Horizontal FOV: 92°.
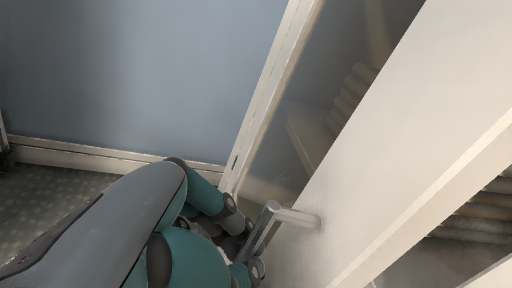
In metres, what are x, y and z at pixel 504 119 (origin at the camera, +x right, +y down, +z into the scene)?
(0.074, -0.007, 0.075)

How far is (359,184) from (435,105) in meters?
0.05

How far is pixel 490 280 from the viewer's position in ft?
0.39

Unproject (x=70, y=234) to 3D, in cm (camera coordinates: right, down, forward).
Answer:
(-5.7, 2.8, 7.6)

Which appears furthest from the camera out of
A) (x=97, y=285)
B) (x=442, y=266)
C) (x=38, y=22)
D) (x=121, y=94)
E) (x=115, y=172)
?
(x=115, y=172)

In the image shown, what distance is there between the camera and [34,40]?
534mm

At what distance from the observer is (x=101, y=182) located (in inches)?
28.69

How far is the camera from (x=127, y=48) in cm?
57.5

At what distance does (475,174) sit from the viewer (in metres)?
0.09

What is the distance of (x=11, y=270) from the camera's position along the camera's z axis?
67 millimetres

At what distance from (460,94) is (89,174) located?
2.835 ft

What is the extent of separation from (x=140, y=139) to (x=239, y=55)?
37.4 centimetres

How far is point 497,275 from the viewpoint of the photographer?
117 mm

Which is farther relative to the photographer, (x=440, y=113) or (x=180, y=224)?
(x=180, y=224)

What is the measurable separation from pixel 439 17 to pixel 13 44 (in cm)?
74.6

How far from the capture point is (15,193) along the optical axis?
0.62 meters

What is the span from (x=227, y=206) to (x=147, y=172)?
6.2 cm

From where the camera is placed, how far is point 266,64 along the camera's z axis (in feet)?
1.56

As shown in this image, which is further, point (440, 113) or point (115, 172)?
point (115, 172)

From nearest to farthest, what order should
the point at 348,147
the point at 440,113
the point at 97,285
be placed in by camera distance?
the point at 97,285
the point at 440,113
the point at 348,147

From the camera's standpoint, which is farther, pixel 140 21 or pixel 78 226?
pixel 140 21

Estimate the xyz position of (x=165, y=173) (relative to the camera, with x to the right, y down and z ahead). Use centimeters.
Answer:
(-4.3, 1.4, 11.8)

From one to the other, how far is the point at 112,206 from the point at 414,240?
0.396ft
